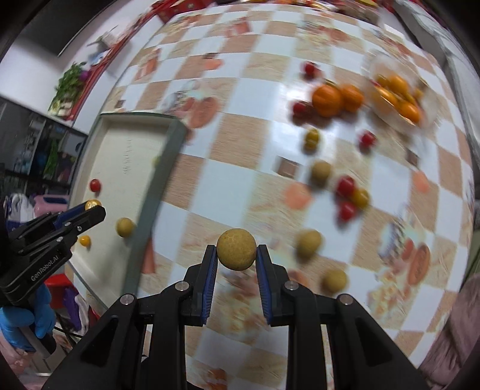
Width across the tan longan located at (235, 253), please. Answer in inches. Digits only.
1.0

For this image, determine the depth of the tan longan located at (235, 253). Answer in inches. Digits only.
4.2

